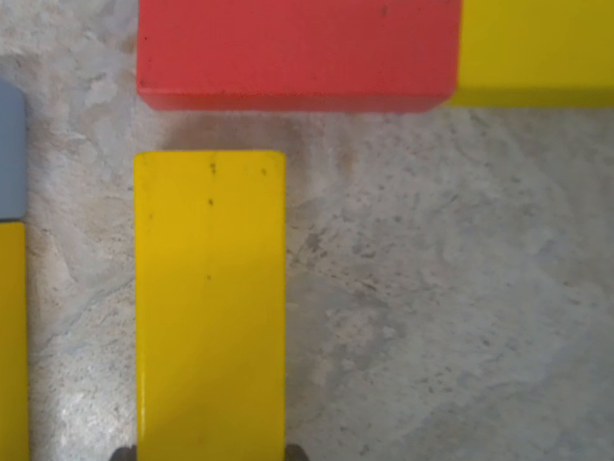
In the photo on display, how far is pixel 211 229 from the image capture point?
80 millimetres

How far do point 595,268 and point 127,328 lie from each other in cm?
10.3

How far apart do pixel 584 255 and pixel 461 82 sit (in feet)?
0.152

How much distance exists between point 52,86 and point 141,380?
2.64 inches

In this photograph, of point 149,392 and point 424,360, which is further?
point 424,360

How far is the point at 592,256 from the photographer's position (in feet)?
0.351

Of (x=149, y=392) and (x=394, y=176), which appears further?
(x=394, y=176)

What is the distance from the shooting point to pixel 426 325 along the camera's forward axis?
0.341 ft

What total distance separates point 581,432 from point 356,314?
52 millimetres

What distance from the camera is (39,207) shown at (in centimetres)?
9.2

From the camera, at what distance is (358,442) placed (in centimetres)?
10.4

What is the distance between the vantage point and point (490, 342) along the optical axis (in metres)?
0.106

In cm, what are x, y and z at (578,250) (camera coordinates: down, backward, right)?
(0.4, -10.7, 5.5)

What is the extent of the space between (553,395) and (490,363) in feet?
0.047

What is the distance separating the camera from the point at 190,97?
8.4 centimetres

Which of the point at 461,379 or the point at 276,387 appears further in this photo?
the point at 461,379

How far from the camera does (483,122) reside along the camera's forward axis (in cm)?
10.3

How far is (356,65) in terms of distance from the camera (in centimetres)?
8.5

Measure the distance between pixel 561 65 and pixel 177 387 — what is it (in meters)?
0.090

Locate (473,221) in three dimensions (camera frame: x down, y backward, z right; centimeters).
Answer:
(-0.2, -10.4, 3.4)

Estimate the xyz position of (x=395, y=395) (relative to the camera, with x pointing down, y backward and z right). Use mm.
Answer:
(35, -104, 18)
